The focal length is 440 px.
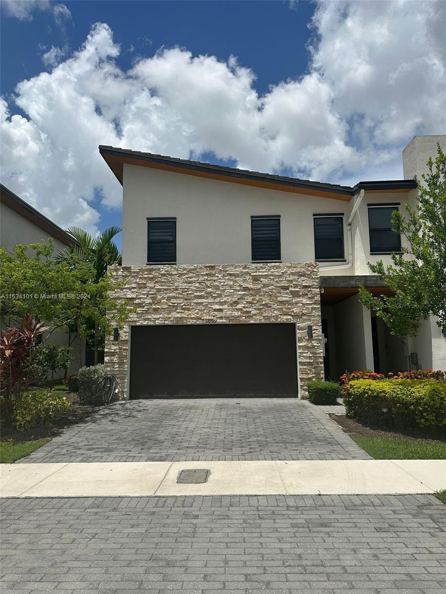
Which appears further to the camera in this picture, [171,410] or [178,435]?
[171,410]

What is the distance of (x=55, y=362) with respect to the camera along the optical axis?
17.5 m

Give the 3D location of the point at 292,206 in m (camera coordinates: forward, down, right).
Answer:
(16.50, -3.39, 2.58)

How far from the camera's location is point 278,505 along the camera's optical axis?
5703 millimetres

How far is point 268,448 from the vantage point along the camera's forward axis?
841 centimetres

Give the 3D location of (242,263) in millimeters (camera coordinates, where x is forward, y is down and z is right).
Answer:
(16125, -1219, 714)

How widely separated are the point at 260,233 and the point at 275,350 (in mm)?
4410

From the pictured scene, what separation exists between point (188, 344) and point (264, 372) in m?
2.79

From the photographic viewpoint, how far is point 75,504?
5852 mm

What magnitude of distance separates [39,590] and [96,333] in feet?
30.8

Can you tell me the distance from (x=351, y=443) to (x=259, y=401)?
561 cm

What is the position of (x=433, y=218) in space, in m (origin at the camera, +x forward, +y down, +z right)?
(10.13, -1.81, 4.83)

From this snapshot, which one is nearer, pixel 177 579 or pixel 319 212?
pixel 177 579

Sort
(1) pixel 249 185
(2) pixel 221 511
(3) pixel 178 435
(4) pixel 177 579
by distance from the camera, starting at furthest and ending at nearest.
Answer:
(1) pixel 249 185 → (3) pixel 178 435 → (2) pixel 221 511 → (4) pixel 177 579

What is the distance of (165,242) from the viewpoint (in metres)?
16.5

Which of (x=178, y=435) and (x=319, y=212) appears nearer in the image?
(x=178, y=435)

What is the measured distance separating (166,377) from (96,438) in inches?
225

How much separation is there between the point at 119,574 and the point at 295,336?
11.6 meters

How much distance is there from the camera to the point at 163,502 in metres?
5.86

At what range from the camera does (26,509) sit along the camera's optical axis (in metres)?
5.75

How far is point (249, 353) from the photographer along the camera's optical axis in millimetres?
15117

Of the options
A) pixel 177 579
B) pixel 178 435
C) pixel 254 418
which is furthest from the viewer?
pixel 254 418

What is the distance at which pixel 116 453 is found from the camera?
27.1 ft
